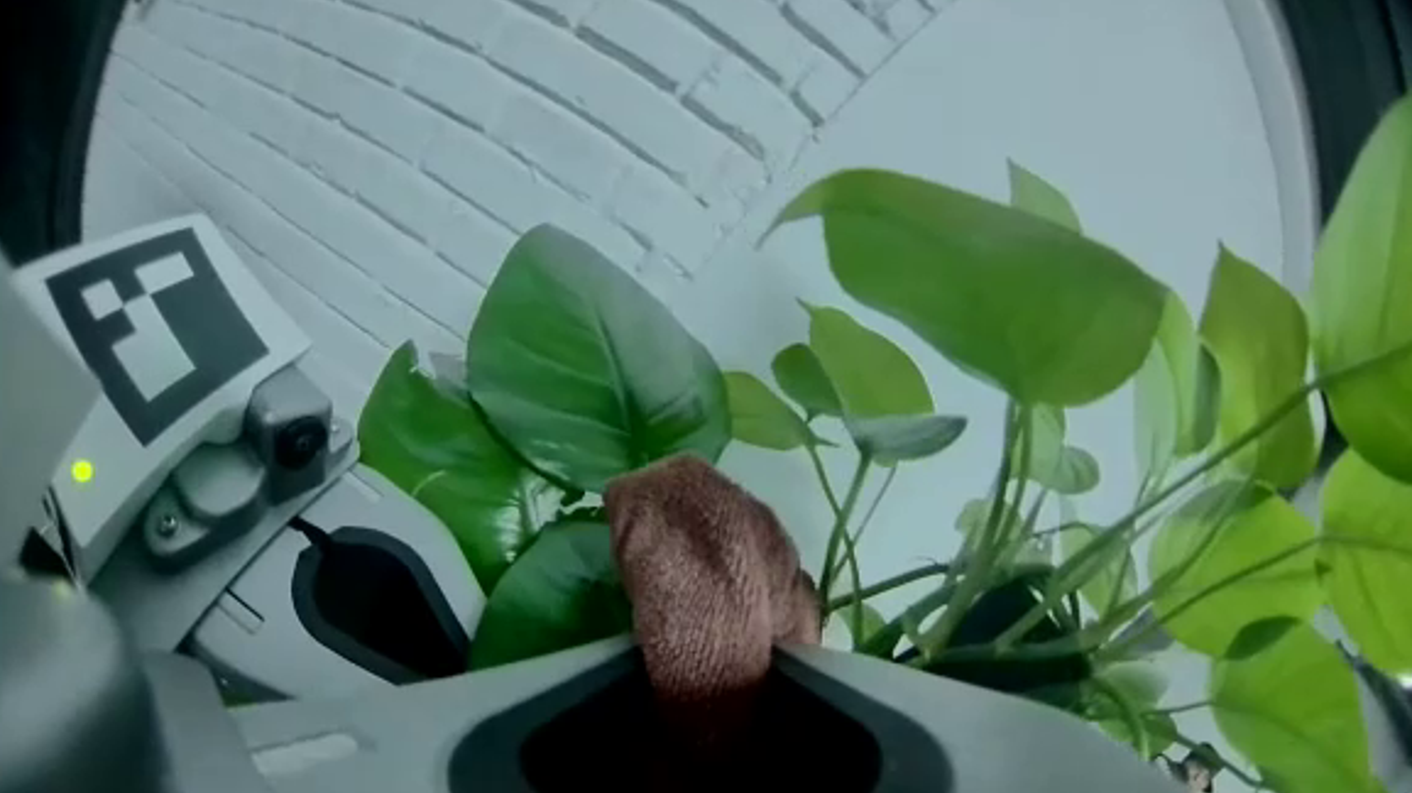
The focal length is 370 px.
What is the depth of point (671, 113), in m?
0.257
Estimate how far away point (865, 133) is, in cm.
26.8
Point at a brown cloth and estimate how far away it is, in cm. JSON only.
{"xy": [715, 581], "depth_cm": 8.6}
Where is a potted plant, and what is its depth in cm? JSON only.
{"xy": [578, 380], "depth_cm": 15.9}
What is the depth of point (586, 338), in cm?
16.7
